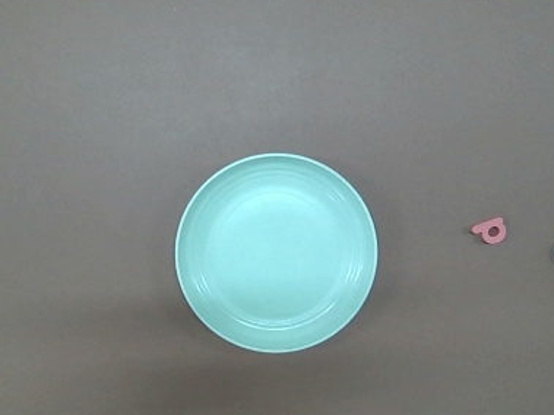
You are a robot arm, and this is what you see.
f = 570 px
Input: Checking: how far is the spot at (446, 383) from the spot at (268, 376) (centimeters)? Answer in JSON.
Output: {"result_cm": 18.9}
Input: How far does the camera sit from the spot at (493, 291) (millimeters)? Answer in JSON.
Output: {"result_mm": 596}
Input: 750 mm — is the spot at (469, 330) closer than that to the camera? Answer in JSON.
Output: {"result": true}
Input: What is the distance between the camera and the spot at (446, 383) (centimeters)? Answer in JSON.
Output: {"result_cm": 59.8}
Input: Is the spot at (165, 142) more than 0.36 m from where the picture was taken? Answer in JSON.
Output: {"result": true}
